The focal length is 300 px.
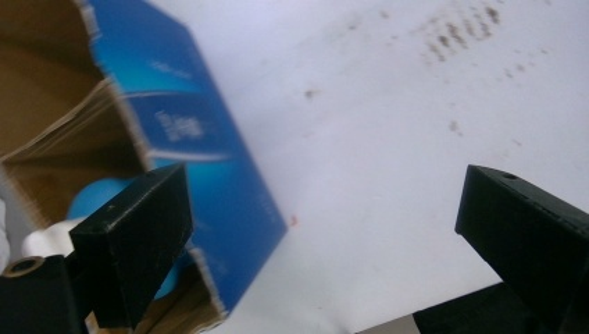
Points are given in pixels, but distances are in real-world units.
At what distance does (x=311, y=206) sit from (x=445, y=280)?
157mm

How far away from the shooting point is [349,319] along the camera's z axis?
335 millimetres

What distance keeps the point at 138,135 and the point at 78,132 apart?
67 millimetres

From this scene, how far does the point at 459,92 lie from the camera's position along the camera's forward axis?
28.4cm

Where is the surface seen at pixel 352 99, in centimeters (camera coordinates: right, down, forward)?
(5.8, -6.8, 30.3)

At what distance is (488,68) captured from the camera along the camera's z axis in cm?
27.7

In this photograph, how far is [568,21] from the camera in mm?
261

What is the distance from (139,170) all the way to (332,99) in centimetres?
20.5

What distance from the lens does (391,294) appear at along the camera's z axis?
323 mm

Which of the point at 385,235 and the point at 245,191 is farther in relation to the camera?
the point at 385,235

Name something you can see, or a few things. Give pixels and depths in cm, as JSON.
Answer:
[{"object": "box", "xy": [209, 146], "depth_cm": 24.3}]

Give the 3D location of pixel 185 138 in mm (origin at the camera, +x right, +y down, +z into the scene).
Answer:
(-77, -20, 213)

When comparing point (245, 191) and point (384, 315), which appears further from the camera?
point (384, 315)

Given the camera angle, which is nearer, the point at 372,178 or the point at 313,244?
the point at 372,178

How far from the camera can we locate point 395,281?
1.049 ft

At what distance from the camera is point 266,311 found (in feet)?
1.16

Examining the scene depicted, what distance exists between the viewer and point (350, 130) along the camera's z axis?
0.31m

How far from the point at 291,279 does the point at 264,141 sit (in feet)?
0.52
